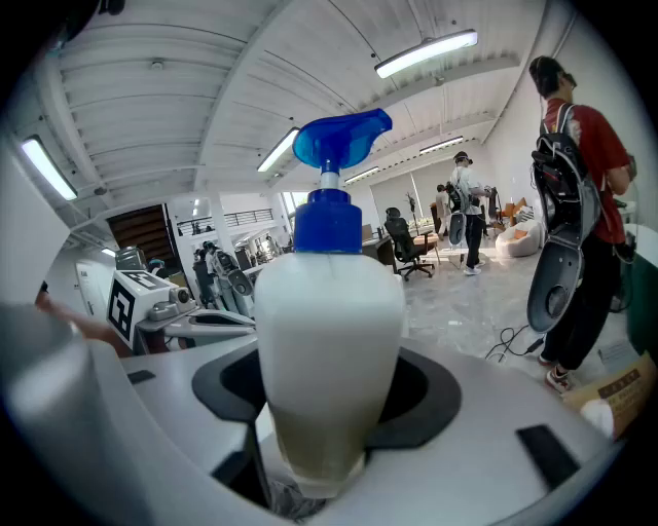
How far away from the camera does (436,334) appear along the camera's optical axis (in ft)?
3.73

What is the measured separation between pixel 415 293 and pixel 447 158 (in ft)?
17.31

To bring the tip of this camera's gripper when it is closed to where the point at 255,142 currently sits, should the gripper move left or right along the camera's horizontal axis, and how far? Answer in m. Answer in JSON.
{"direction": "left", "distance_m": 1.211}

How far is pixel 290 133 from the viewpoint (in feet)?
5.91

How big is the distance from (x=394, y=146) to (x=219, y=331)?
4.79m

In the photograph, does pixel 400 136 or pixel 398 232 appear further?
pixel 400 136

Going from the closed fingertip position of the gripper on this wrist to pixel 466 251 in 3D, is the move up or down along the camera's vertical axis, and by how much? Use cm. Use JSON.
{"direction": "up", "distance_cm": 22.4}

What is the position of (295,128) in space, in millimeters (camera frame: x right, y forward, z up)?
(-426, 1752, 1799)

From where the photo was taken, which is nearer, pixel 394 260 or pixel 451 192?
pixel 451 192

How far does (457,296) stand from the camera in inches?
59.06

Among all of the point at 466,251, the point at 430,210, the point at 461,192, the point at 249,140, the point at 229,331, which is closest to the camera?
the point at 229,331

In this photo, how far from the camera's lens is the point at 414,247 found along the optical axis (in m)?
2.21

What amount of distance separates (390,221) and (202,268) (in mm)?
3694

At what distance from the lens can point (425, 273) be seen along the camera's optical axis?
2.39 metres

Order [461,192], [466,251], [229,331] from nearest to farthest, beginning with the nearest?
1. [229,331]
2. [461,192]
3. [466,251]

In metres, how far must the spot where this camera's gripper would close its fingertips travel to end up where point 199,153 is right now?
2.96

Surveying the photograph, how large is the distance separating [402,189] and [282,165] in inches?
171.84

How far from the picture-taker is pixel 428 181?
186.55 inches

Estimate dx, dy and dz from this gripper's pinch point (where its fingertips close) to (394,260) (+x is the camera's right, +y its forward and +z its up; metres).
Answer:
(1.263, 2.644, 0.032)

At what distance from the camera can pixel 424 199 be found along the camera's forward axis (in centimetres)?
503.8

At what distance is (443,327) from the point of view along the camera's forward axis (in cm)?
117.4

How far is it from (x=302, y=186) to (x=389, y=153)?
108.59 inches

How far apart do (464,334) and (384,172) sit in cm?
586.8

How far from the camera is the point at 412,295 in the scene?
1916 mm

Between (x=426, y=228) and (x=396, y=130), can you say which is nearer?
(x=396, y=130)

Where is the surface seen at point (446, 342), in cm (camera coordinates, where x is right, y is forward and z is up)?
(98.8, 100.1, -68.7)

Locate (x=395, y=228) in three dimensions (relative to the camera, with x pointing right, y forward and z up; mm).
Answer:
(1058, 2256, 474)
